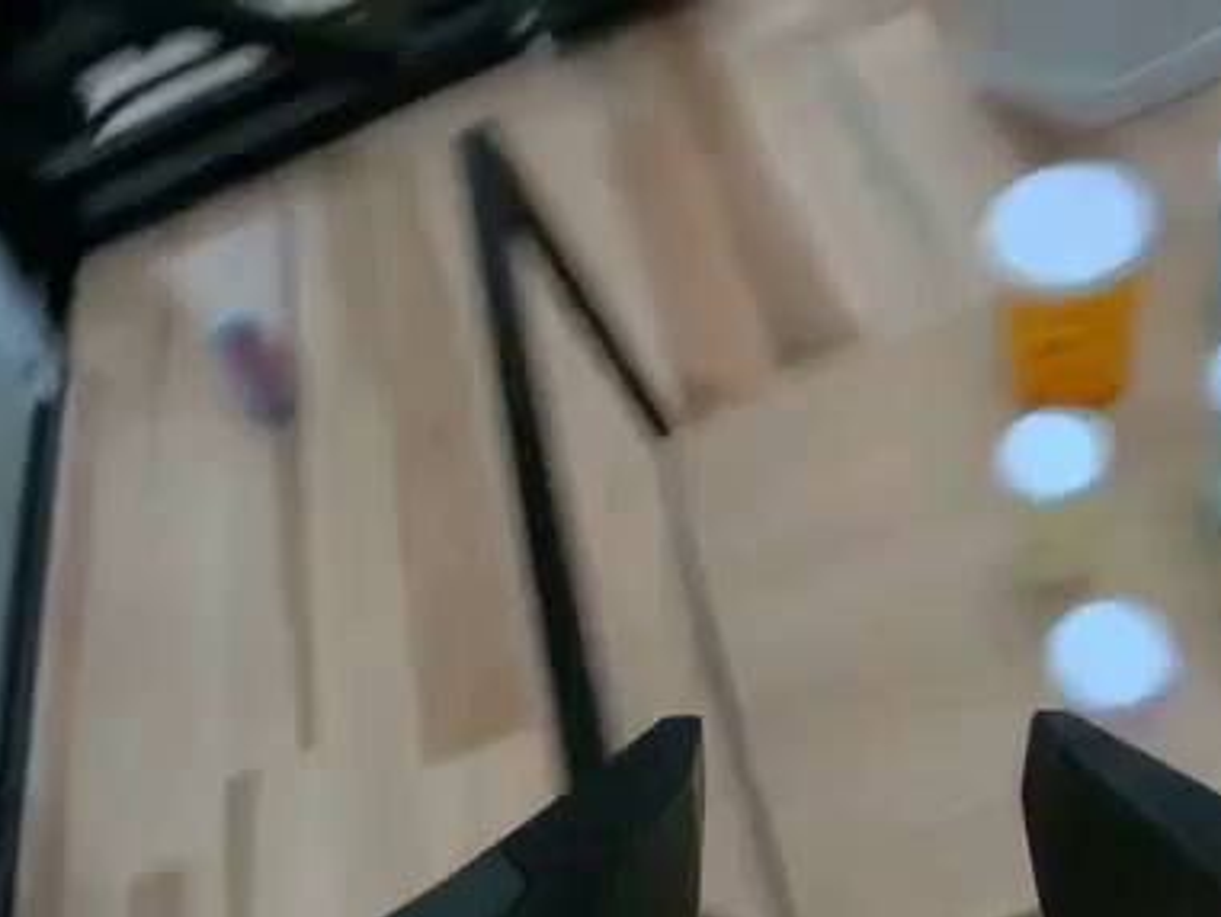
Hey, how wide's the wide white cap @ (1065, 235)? 4.6 cm
